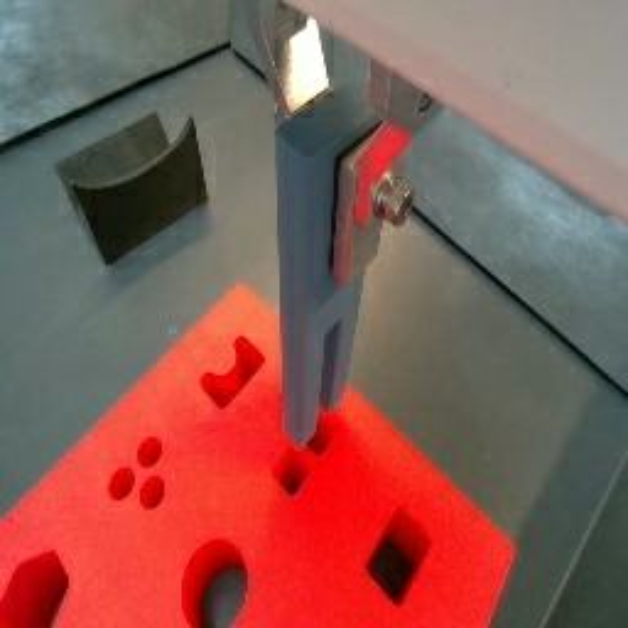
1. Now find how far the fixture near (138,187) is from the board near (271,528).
27.5 cm.
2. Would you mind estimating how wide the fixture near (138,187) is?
12.2 cm.
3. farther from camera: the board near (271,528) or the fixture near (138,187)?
The fixture.
